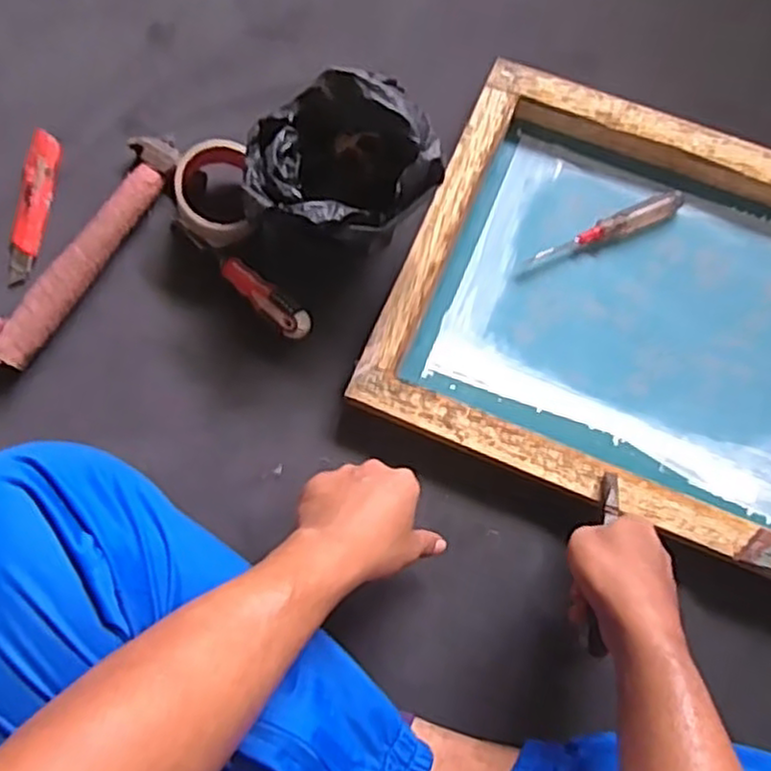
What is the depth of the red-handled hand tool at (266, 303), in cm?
69.8
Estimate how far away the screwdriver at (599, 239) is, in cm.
71.6
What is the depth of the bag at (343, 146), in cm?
65.9
